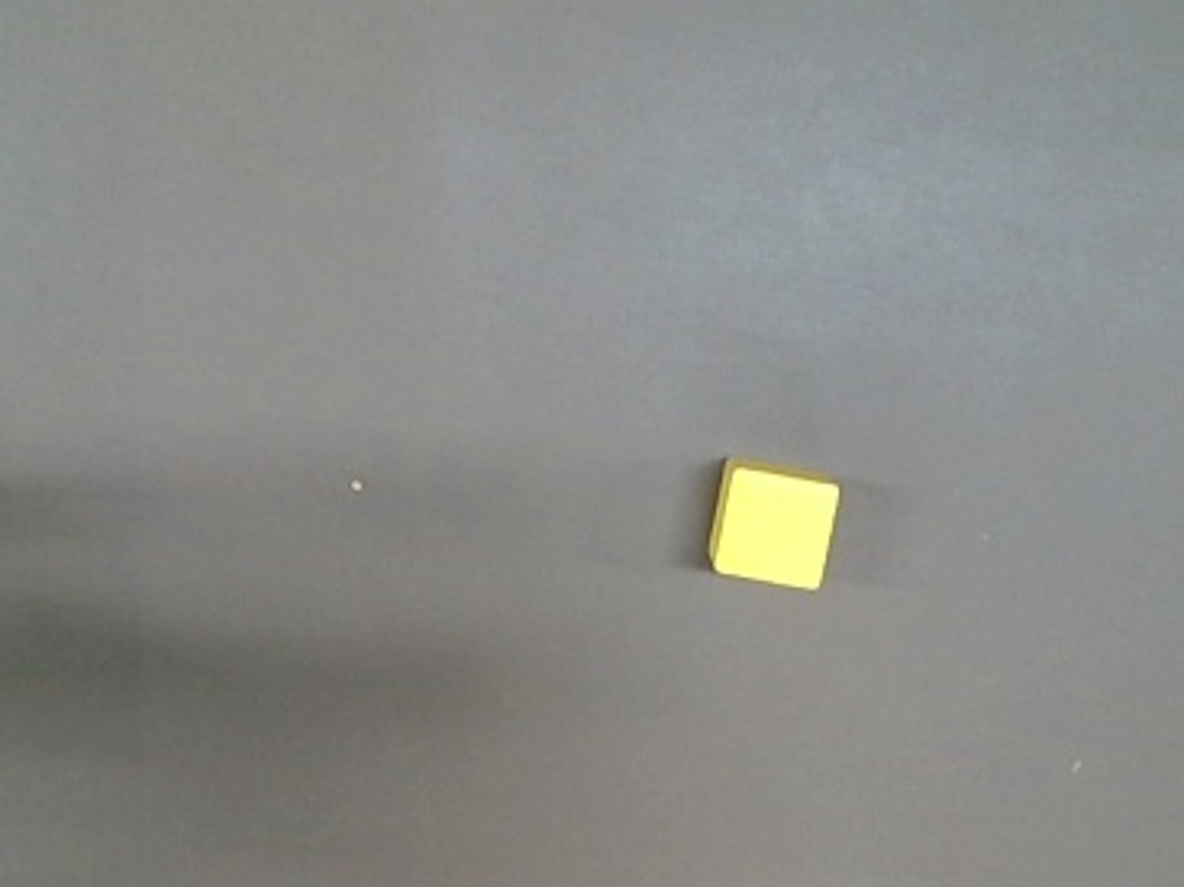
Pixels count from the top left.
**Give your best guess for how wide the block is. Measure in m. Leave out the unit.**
0.057

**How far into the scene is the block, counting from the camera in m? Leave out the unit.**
0.573

